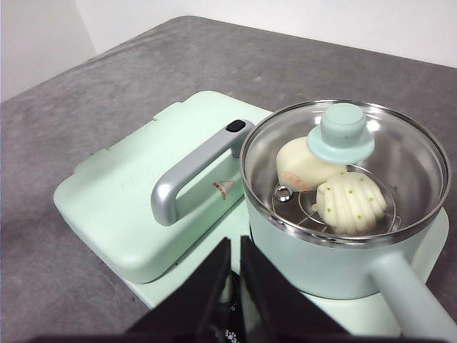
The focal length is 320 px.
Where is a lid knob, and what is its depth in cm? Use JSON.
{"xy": [341, 141], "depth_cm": 23.0}
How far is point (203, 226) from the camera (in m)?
0.316
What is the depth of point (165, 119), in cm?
43.2
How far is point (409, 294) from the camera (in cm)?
20.2
